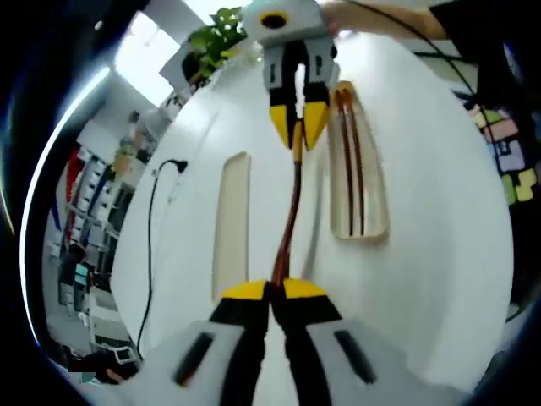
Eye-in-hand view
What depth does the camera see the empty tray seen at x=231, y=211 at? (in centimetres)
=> I'd estimate 24.3 centimetres.
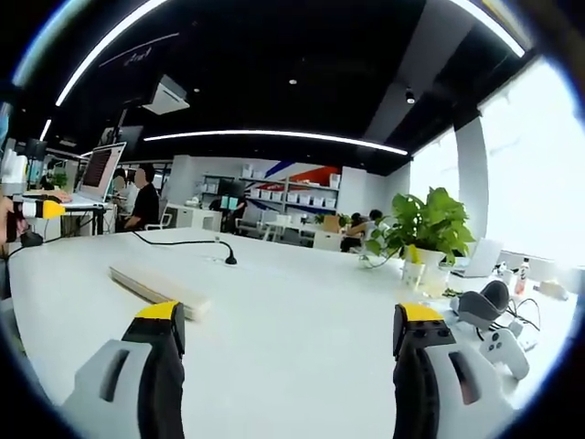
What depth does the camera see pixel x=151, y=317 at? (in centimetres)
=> I'd estimate 7.0 centimetres.
